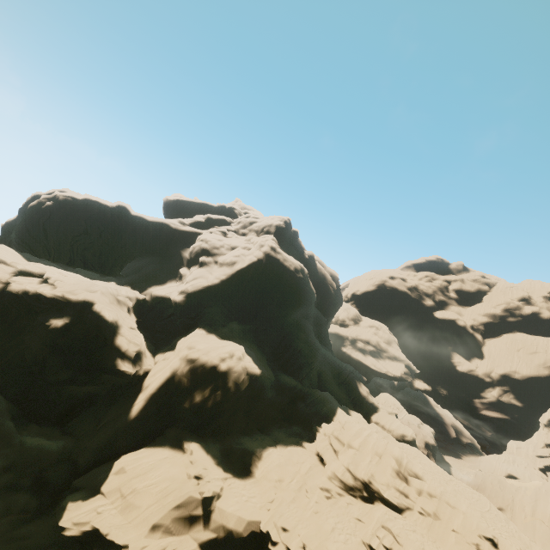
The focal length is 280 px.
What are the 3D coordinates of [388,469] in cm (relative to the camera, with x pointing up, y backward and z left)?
(-1608, -2272, -934)

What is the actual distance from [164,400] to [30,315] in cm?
1462

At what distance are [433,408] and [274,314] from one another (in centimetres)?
6812

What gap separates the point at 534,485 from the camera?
49781 millimetres

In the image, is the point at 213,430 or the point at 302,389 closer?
the point at 213,430

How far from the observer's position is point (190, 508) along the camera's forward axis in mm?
17438

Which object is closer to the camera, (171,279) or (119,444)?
(119,444)

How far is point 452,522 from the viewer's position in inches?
760

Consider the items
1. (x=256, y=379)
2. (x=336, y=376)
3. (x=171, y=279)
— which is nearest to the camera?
(x=256, y=379)

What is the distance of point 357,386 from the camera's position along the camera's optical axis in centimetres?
4862

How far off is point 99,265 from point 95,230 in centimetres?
544

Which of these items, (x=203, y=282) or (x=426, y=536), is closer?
(x=426, y=536)

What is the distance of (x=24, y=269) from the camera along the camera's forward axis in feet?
87.5

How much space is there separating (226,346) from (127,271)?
20013mm

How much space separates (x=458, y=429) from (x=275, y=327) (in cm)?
7058

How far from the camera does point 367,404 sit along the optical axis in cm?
4709

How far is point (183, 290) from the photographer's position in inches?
1378

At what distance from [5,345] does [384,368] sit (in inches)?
3207

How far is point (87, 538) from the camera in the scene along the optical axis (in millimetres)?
15297

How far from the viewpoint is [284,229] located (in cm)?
5556

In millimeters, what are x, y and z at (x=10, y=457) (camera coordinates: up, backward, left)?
(-12285, -18500, 17777)

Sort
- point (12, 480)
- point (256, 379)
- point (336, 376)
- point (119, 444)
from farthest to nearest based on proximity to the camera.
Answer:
point (336, 376) > point (256, 379) > point (119, 444) > point (12, 480)

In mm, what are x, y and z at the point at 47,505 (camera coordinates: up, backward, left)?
(-15051, -17938, 14826)
